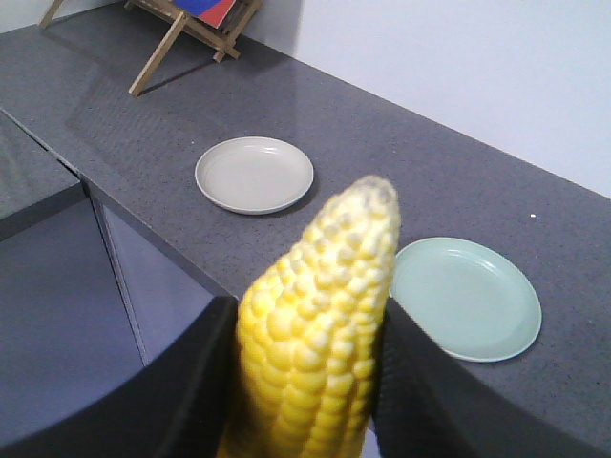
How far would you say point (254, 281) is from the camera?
0.665 meters

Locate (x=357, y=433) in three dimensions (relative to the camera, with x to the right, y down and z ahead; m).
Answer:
(0.012, 0.050, 0.107)

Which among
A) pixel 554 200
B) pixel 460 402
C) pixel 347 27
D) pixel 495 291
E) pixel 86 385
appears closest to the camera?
pixel 460 402

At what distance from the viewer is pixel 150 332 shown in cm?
108.5

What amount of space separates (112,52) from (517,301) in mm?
1019

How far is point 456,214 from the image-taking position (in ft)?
2.598

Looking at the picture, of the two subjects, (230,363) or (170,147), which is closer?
(230,363)

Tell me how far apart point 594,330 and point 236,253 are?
502 mm

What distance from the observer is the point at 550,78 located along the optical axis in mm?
818

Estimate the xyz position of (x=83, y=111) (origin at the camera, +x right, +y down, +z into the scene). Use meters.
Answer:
(-0.438, -0.197, 0.943)

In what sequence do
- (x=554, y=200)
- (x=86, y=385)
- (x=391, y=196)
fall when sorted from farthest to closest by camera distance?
(x=86, y=385)
(x=554, y=200)
(x=391, y=196)

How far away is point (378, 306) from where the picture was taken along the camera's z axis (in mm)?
104

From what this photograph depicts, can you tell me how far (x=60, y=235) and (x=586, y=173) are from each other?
0.939 m

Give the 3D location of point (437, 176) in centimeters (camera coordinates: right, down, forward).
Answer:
(24.0, -6.2, 86.5)

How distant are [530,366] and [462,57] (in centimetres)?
57.4

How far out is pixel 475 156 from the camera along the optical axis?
0.919 metres

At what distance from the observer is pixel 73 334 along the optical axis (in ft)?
3.313

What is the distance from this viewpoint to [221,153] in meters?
0.852

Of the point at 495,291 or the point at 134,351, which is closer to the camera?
the point at 495,291

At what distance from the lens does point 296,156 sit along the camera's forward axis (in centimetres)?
84.9

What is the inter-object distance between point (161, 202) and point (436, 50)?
1.949 feet

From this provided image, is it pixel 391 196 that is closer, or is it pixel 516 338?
pixel 391 196

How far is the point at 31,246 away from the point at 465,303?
2.288 feet
